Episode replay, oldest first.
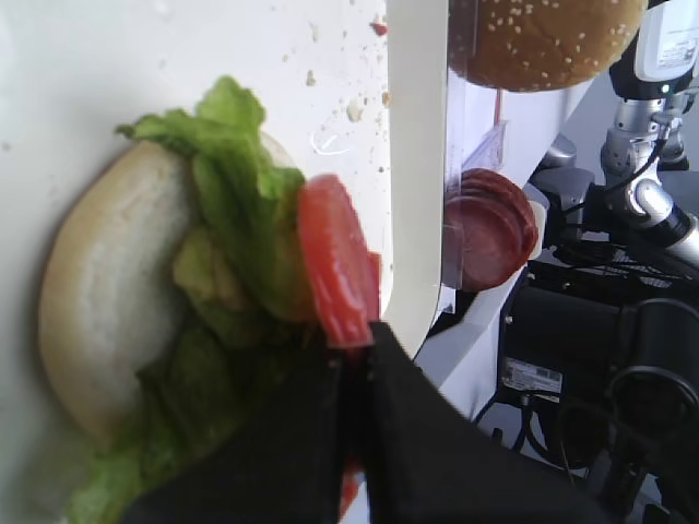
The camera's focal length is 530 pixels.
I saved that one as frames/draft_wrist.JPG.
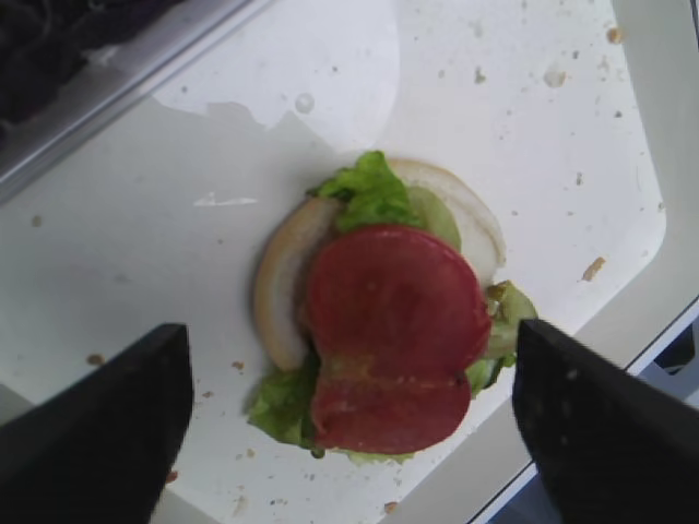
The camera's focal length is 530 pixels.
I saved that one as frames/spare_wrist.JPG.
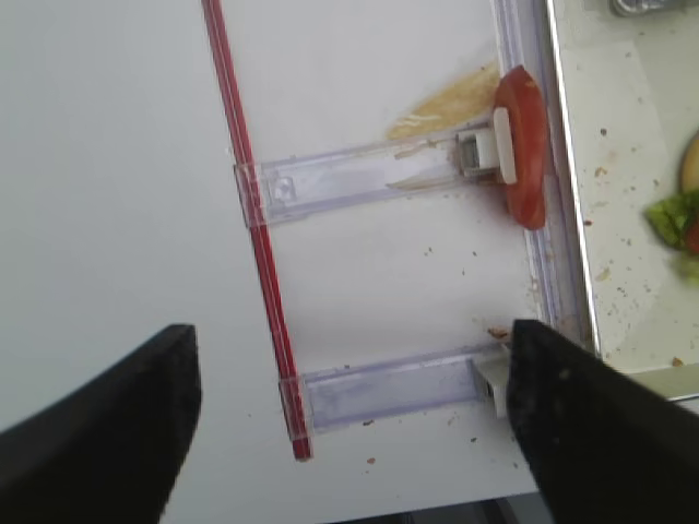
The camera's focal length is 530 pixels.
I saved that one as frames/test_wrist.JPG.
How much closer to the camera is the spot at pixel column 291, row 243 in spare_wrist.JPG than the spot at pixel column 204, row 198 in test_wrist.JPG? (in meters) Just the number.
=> 0.166
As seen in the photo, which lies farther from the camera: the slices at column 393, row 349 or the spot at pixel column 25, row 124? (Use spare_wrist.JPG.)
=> slices at column 393, row 349
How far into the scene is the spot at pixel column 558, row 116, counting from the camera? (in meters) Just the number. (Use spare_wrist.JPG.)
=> 0.203
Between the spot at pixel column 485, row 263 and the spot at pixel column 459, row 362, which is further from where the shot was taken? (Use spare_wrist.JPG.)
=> spot at pixel column 485, row 263
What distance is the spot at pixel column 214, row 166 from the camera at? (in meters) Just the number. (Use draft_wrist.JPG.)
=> 0.117
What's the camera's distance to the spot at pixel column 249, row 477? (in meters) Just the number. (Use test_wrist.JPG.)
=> 0.347
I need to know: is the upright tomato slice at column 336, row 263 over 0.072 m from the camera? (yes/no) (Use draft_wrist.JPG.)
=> yes
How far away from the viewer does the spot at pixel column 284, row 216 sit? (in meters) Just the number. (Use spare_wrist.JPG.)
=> 0.169
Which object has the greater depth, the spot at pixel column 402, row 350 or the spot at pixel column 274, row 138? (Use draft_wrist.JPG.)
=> spot at pixel column 274, row 138
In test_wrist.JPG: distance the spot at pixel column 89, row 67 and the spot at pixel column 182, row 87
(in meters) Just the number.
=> 0.056
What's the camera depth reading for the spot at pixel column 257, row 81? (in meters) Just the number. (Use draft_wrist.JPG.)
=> 0.159
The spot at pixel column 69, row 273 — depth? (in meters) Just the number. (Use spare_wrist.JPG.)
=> 0.147
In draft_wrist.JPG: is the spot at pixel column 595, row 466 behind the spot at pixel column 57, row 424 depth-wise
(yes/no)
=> yes
